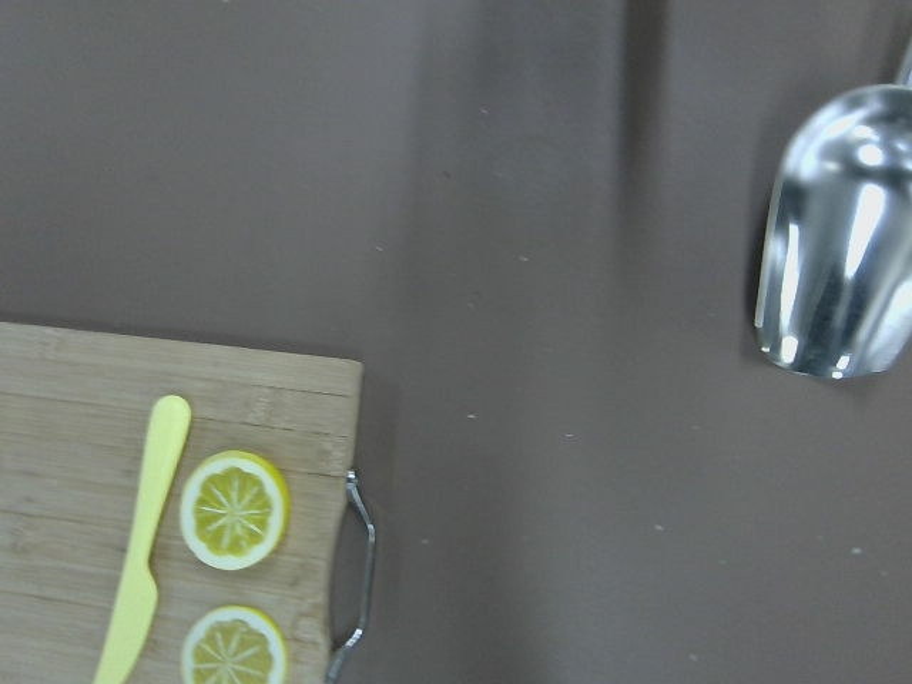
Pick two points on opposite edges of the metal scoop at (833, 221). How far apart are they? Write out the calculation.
True span: about 13.9 cm
Endpoints: (833, 100), (833, 376)
Span in the image = 376 - 100 = 276 px
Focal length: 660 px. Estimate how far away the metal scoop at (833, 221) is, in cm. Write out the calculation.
Distance from the camera = focal length * true span / span in the image = 660 * 13.9 / 276 = 33.2 cm
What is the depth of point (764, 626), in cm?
34.9
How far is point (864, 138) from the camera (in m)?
0.332
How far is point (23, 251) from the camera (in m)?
0.413
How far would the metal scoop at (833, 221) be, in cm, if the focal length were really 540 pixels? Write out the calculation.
Distance from the camera = focal length * true span / span in the image = 540 * 13.9 / 276 = 27.2 cm
